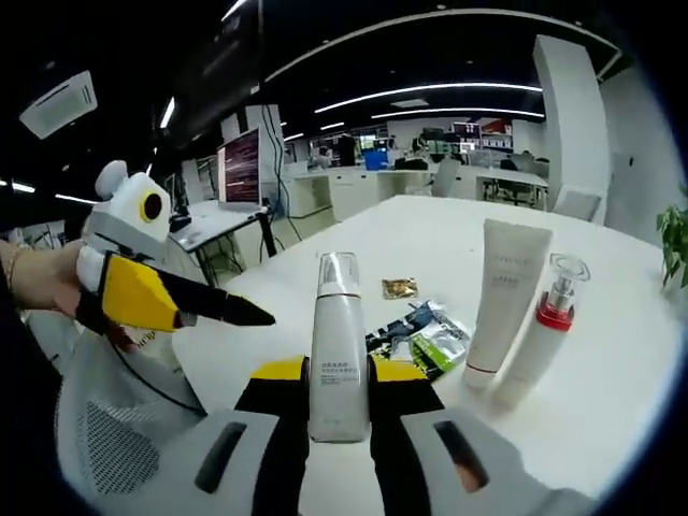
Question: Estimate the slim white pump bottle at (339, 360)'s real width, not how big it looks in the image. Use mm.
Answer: About 27 mm across.

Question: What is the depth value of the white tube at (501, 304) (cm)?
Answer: Roughly 15.8 cm.

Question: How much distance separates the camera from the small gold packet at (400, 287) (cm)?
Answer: Its depth is about 41.7 cm.

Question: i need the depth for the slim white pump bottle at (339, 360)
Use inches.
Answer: Its depth is about 4.0 in.

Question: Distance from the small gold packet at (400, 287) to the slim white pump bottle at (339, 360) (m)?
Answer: Roughly 0.335 m.

